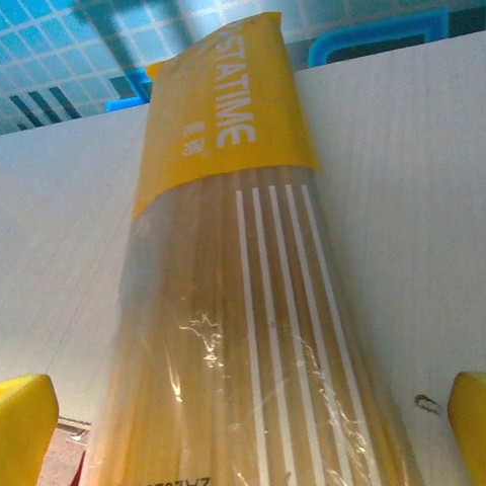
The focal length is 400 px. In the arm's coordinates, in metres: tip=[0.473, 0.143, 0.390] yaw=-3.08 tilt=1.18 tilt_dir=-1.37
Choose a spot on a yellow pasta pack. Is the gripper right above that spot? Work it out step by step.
Yellow pasta pack: pixel (244, 304)
Where the gripper would land: (266, 409)
Gap right in the picture ~ -0.005 m
Gap up in the picture ~ 0.031 m
Picture right, in the arm's axes = (cos(yaw), sin(yaw)) = (cos(-3.08), sin(-3.08)) = (-0.998, -0.062)
Picture up, in the arm's axes = (-sin(yaw), cos(yaw)) = (0.062, -0.998)
Move = gap right * picture right + gap up * picture up = -0.005 * (-0.998, -0.062) + 0.031 * (0.062, -0.998) = (0.007, -0.031) m
Target = tip + move = (0.473, 0.143) + (0.007, -0.031) = (0.480, 0.112) m
Distance to move = sqrt(0.007**2 + (-0.031)**2) = 0.032 m
Lined up (within 0.02 m)? 0.032 >= 0.02, so no
